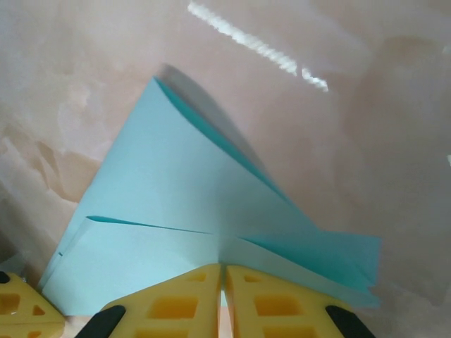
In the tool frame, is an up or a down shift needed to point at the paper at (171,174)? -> It's up.
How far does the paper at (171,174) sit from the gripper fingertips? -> Something like 4.0 cm.
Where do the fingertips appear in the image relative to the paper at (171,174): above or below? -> The fingertips appear below the paper at (171,174) in the image.
